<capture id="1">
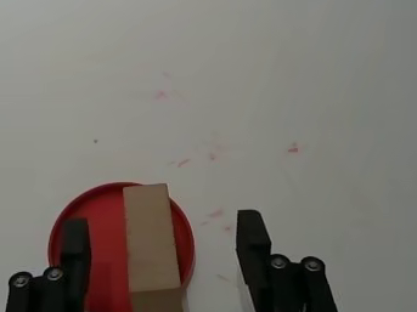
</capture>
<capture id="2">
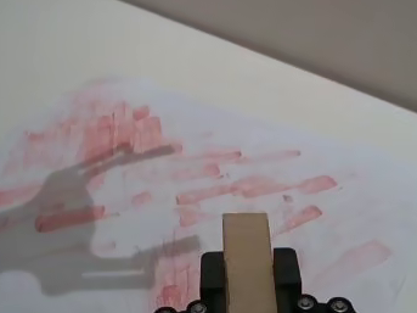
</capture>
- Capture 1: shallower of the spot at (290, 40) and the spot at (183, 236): the spot at (183, 236)
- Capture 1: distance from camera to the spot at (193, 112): 27.5 cm
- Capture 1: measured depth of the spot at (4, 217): 22.5 cm
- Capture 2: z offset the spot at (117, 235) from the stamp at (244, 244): 10.8 cm
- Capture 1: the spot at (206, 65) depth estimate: 29.9 cm
